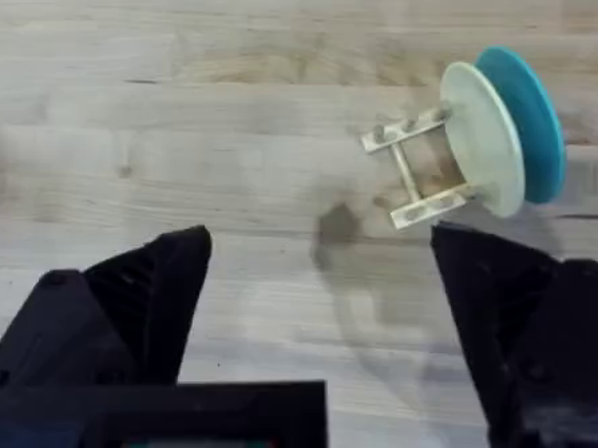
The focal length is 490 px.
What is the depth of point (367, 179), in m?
0.421
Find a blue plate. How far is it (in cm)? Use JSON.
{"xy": [515, 80], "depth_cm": 30.9}
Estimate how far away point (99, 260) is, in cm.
45.4
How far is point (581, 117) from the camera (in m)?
0.397
